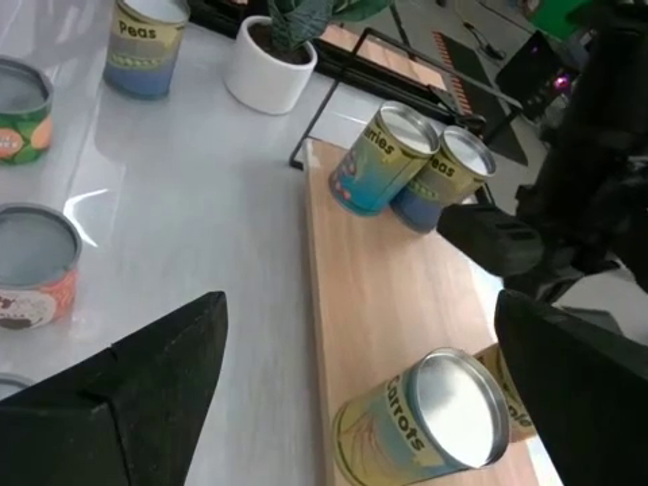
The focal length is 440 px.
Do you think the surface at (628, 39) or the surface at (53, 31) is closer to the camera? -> The closer one is the surface at (628, 39).
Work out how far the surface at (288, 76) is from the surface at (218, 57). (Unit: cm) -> About 12.0 cm.
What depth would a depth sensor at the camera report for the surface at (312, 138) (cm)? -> It's 49.3 cm away.
